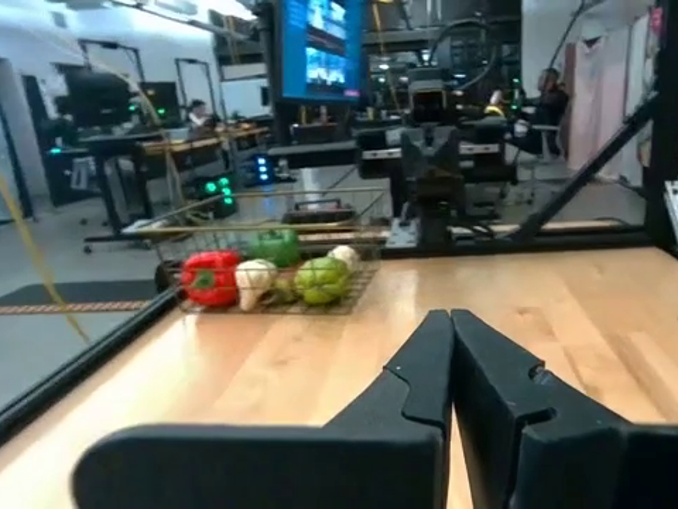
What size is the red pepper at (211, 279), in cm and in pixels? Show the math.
Physical size: about 7.2 cm
Edges: (211, 252), (211, 306)
Size in the image = 306 - 252 = 54 px
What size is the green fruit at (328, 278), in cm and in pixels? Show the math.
Physical size: about 7.0 cm
Edges: (295, 287), (349, 274)
Size in the image = sqrt((349 - 295)^2 + (287 - 274)^2) = 56 px
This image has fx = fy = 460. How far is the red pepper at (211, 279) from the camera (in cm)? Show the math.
Depth = focal length * physical size / size in the image = 460 * 7.2 / 54 = 61.3 cm
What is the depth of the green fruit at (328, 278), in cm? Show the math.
Depth = focal length * physical size / size in the image = 460 * 7.0 / 56 = 57.5 cm
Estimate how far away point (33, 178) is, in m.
5.366
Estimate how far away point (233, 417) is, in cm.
39.5
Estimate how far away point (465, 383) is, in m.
0.089
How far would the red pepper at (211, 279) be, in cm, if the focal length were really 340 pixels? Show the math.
Depth = focal length * physical size / size in the image = 340 * 7.2 / 54 = 45.3 cm
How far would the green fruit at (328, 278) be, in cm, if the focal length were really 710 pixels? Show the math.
Depth = focal length * physical size / size in the image = 710 * 7.0 / 56 = 88.8 cm
